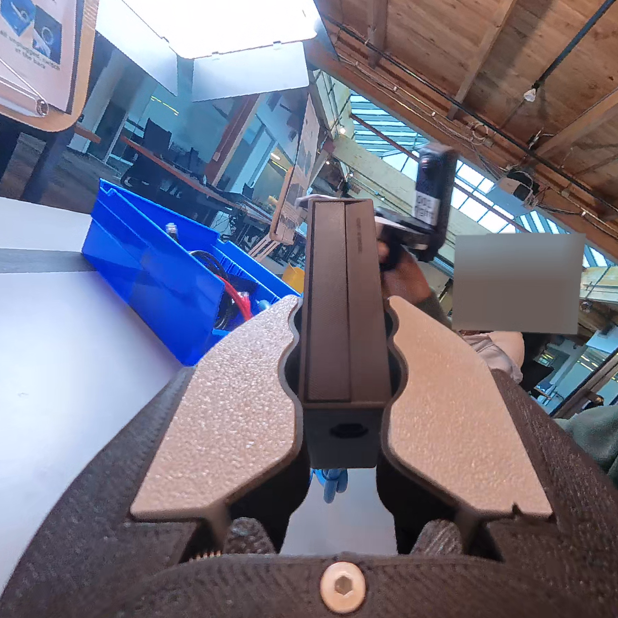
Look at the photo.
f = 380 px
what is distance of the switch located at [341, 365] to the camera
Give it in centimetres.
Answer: The switch located at [341, 365] sits 10.2 centimetres from the camera.
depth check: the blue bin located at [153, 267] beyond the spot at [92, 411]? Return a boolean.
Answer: True
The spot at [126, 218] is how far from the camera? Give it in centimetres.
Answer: Seen from the camera, the spot at [126, 218] lies at a depth of 49.7 centimetres.
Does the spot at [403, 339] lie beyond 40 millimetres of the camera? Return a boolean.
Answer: True
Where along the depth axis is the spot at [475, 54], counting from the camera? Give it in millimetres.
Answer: From where the picture was taken, the spot at [475, 54] is about 3891 millimetres away.
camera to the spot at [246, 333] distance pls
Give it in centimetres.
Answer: The camera is separated from the spot at [246, 333] by 10.8 centimetres.
